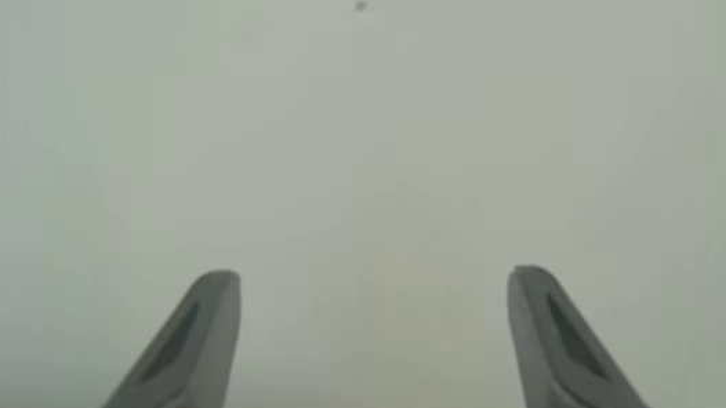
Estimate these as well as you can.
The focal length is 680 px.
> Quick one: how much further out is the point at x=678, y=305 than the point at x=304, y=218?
10.6 cm
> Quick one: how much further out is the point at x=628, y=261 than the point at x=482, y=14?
9.8 cm
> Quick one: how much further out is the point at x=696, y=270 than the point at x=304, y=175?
10.8 cm
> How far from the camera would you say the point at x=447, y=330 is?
51.4 cm
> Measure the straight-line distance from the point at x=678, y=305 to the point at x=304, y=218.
33.2 cm
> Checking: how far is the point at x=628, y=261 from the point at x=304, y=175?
26.9 cm
